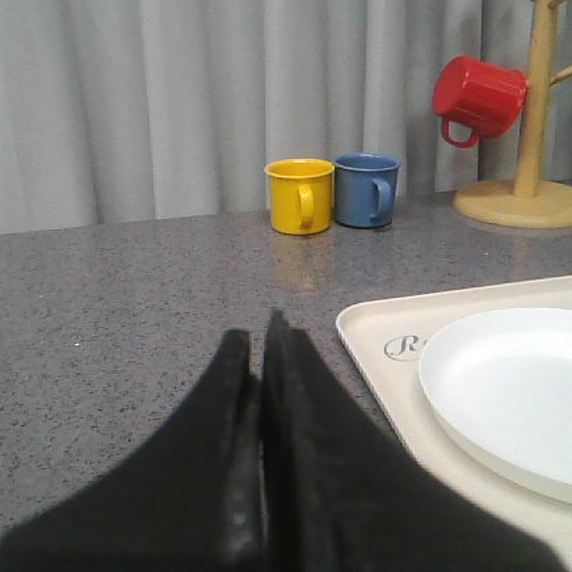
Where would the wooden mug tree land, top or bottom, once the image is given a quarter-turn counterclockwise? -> top
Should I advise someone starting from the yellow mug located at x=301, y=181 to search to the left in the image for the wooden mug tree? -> no
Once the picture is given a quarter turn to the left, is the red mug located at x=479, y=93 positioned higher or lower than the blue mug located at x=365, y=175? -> higher
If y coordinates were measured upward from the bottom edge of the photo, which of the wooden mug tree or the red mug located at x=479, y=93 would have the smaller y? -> the wooden mug tree
